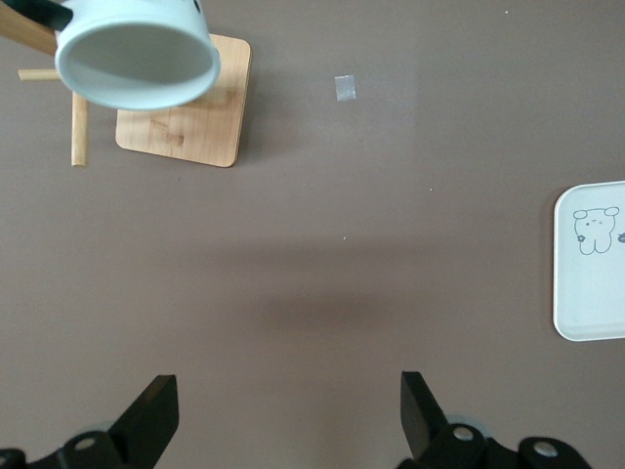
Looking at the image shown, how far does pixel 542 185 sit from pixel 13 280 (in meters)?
0.752

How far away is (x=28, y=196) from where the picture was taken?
52.2 cm

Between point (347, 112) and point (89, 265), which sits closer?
point (347, 112)

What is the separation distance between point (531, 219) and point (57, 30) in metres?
0.535

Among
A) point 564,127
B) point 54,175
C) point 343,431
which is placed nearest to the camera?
point 564,127

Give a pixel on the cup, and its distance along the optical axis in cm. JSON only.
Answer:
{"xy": [138, 54], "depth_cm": 25.4}

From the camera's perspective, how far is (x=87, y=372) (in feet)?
1.861

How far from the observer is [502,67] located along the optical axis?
18.61 inches

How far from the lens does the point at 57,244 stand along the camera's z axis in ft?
1.748

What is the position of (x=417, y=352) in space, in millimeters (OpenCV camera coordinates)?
(147, 164, 545)

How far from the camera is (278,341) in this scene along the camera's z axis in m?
0.548

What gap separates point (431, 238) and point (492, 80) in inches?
8.46

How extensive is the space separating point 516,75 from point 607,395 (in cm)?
47.3

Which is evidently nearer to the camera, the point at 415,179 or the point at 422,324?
the point at 415,179

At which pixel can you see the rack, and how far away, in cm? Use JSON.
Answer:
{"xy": [186, 129], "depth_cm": 49.2}

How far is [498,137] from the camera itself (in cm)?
48.8

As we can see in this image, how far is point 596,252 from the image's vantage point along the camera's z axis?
509 millimetres

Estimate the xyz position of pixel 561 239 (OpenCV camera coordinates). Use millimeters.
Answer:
(332, 1, 507)

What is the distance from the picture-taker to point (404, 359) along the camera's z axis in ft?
1.795
